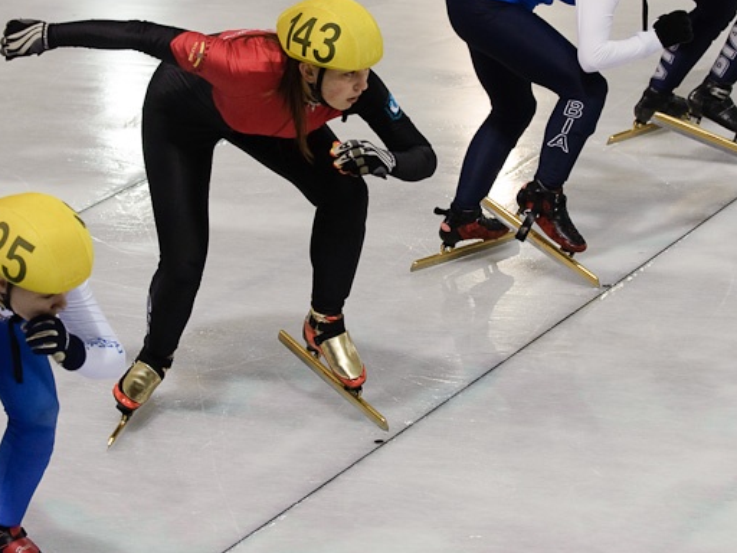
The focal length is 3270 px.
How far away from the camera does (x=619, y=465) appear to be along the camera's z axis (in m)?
9.99

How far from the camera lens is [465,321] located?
12.0 meters

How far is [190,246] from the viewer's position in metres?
10.1

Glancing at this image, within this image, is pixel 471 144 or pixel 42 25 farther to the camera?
pixel 471 144

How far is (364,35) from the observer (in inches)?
370

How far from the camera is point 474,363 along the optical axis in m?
11.3

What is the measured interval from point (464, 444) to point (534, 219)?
256 centimetres

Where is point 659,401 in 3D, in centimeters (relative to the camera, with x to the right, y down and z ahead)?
(96, 41, 1076)

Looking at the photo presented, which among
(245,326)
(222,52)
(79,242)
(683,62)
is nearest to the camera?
(79,242)

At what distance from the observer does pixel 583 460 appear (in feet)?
33.1

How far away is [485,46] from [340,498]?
3083mm

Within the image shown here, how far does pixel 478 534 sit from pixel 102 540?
1068 millimetres

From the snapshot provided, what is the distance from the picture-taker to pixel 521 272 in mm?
12831

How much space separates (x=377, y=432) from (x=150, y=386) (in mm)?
741

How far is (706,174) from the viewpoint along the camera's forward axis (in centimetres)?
1458

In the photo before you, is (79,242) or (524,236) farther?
(524,236)

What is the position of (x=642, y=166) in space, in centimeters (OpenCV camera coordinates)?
(124, -50, 1482)

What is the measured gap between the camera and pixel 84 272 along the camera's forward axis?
7677 millimetres

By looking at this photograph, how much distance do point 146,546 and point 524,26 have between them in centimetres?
355

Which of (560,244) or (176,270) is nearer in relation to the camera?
(176,270)

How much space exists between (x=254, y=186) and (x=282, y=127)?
15.2ft

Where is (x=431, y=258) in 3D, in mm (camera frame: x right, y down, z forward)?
(246, -71, 12849)

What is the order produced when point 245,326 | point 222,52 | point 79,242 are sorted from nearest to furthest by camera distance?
1. point 79,242
2. point 222,52
3. point 245,326
